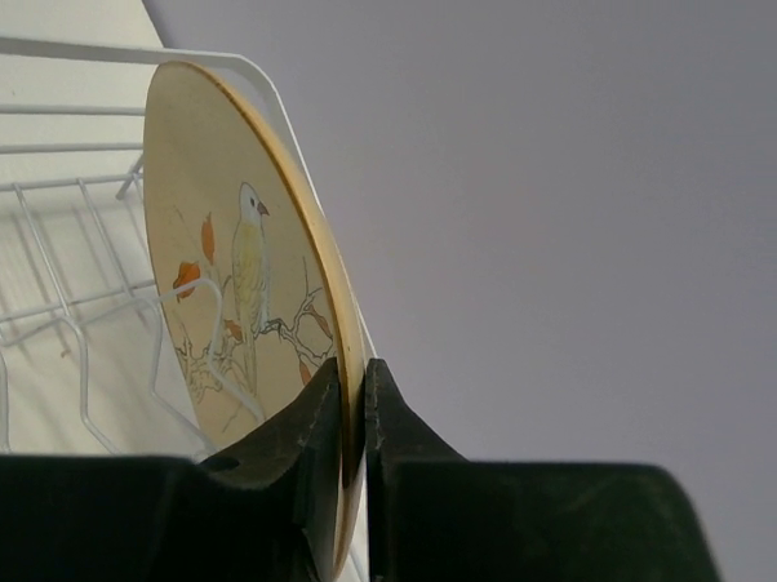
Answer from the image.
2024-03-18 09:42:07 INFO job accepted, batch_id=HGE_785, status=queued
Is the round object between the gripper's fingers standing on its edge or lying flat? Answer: standing on its edge
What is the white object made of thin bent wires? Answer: It is a wire dish rack.
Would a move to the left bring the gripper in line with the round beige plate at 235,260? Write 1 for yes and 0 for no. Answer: 1
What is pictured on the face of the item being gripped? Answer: It shows a pale bird perched among branches with orange leaves.
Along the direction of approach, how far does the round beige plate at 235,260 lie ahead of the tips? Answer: 5.5 centimetres
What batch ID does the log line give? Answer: The batch ID is HGE_785.
